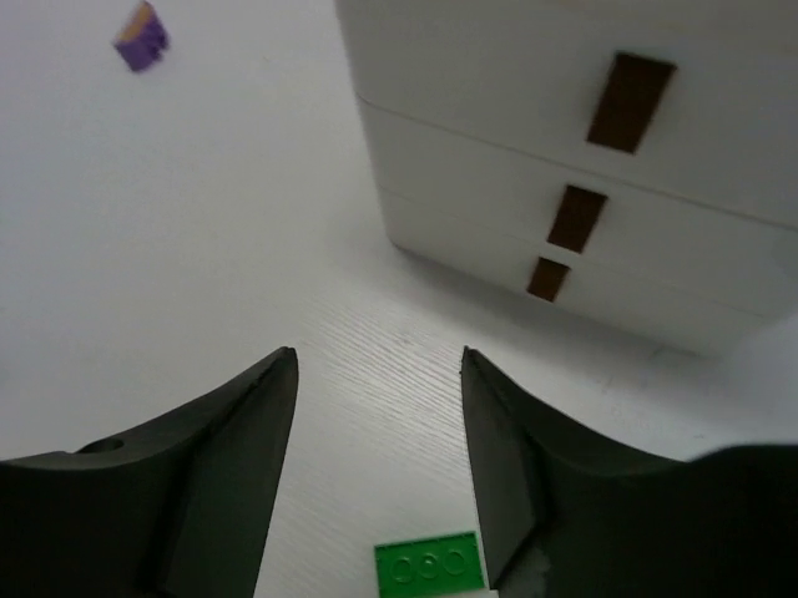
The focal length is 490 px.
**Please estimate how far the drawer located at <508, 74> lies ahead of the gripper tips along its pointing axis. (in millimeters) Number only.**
120

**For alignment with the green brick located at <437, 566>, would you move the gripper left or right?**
right

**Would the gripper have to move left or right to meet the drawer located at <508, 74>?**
right

